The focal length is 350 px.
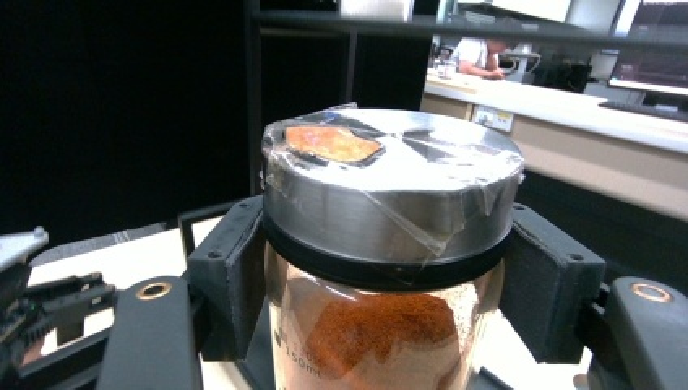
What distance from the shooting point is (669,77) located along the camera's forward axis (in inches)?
57.55

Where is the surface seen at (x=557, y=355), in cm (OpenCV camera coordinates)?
(4.6, 3.5, 7.6)

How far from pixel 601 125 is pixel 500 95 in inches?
18.44

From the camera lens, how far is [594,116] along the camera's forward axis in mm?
1345

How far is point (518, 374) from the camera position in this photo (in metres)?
0.361

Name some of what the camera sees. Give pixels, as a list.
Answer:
- silver lid (388, 184)

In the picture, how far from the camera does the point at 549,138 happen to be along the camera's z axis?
148.2cm

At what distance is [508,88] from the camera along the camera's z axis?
1863mm

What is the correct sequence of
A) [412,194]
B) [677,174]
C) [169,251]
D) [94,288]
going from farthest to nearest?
[677,174] > [169,251] > [94,288] > [412,194]

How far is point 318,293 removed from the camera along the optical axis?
0.233ft

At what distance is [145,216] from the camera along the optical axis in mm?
1401

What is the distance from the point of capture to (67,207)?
123.0 centimetres

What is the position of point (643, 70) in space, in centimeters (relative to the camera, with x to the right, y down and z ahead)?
(131.1, -54.3, 153.3)

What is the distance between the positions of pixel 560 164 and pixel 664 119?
14.43 inches

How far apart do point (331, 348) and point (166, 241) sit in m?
0.539

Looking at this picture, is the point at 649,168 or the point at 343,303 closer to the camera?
the point at 343,303
